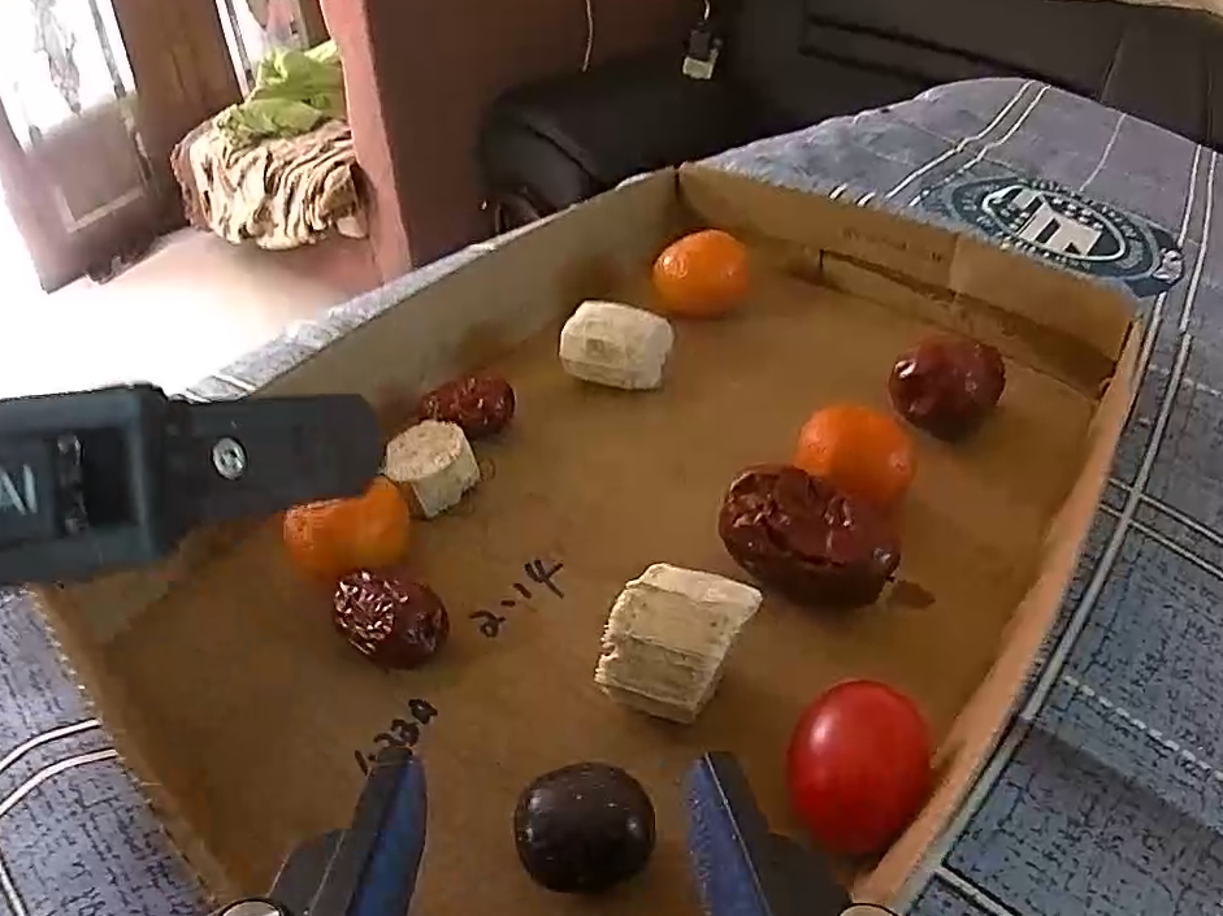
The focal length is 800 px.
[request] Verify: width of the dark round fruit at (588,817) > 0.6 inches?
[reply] yes
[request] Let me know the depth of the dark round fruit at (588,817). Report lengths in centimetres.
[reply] approx. 13.8 centimetres
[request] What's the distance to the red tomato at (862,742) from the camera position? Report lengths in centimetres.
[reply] approx. 13.5 centimetres
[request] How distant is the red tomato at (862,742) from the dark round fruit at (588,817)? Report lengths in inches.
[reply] approx. 2.0 inches
